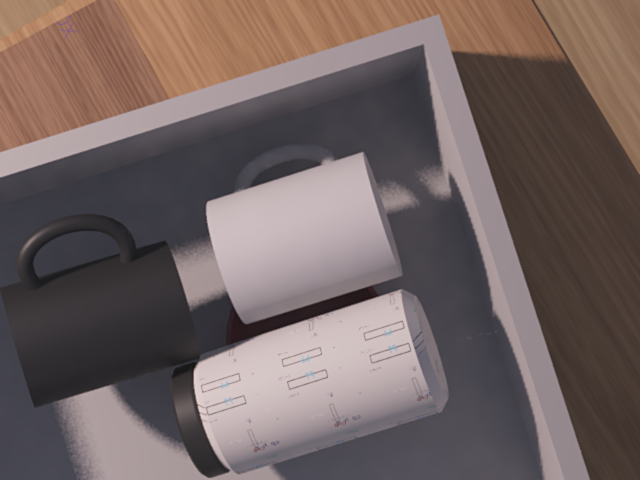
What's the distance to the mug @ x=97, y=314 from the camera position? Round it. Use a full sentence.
The z-distance from the camera to the mug @ x=97, y=314 is 96 centimeters.

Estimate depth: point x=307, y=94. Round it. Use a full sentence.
Along the camera's viewing axis, point x=307, y=94 is 102 centimeters out.

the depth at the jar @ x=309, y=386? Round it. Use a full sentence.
The jar @ x=309, y=386 appears at a camera distance of 97 centimeters.

